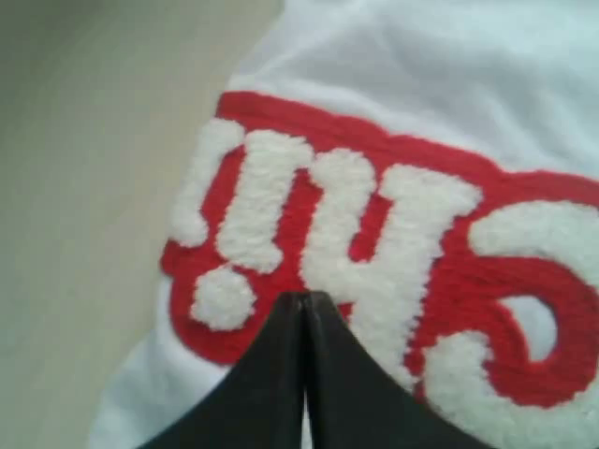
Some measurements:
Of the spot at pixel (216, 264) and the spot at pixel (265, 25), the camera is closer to the spot at pixel (216, 264).
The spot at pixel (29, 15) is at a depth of 259 millimeters.
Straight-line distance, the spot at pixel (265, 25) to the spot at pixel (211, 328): 140 millimeters.
